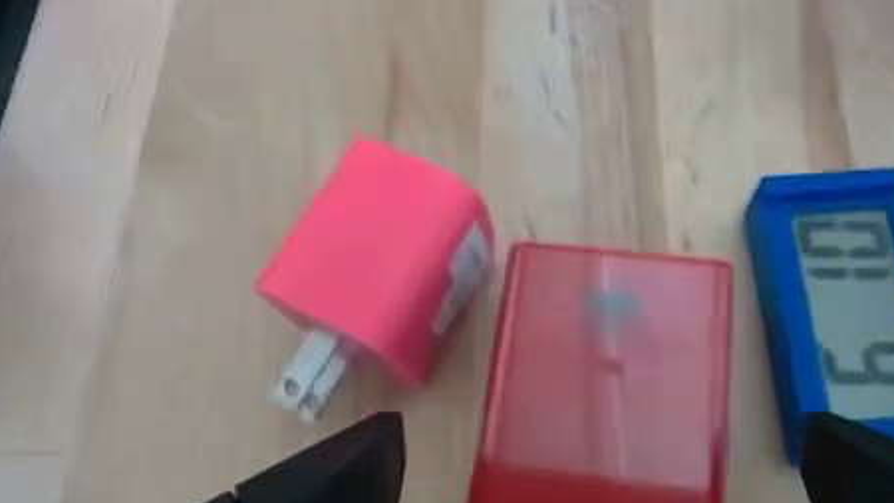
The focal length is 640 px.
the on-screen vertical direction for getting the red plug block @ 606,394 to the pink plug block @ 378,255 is up
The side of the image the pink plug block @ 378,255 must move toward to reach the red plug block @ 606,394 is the right.
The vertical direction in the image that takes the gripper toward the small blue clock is up.
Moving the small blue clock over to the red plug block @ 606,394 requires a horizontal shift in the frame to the left.
